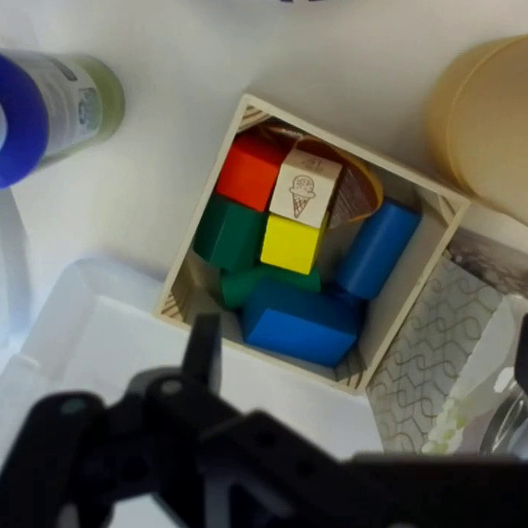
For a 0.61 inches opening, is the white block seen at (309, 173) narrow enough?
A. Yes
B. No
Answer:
B
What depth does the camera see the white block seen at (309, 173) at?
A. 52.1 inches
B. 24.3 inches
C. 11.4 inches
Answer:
C
